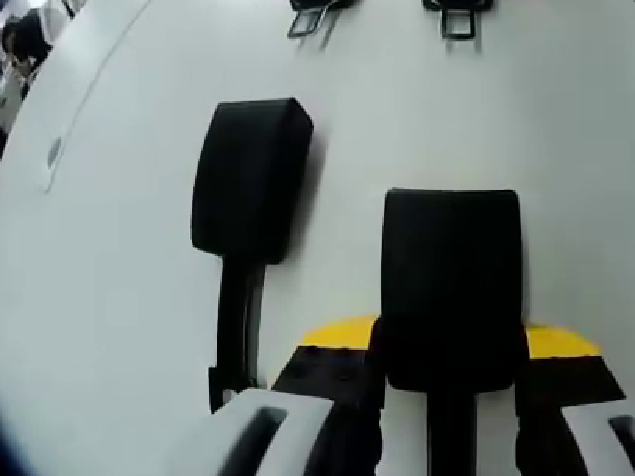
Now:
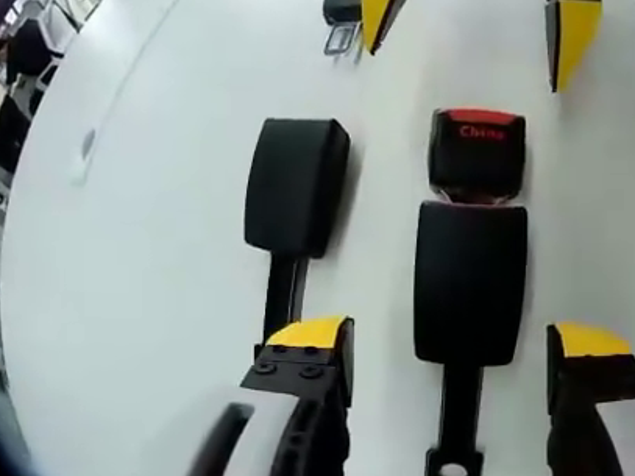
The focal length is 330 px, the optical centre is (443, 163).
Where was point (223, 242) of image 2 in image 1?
[176, 249]
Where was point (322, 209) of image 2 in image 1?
[275, 203]
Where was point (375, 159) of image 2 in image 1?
[340, 147]
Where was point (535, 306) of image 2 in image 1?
[533, 310]
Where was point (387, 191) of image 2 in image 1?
[353, 181]
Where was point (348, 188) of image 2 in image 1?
[310, 178]
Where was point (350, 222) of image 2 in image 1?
[310, 219]
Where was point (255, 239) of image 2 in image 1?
[203, 242]
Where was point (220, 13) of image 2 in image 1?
[186, 10]
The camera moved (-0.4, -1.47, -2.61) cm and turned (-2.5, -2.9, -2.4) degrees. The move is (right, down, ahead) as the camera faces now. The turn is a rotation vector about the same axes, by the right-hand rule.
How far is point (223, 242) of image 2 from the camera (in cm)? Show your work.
In image 1: (176, 249)
Lens distortion: too large to triangulate
Estimated depth ~ 16.3 cm
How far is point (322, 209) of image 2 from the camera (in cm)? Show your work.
In image 1: (275, 203)
Lens distortion: too large to triangulate
Estimated depth ~ 15.5 cm
